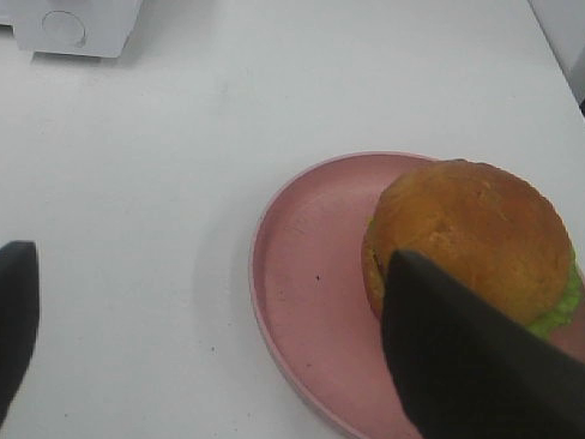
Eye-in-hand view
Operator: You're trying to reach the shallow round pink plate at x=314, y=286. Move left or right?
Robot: Right.
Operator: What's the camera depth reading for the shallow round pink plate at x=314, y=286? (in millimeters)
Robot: 388 mm.
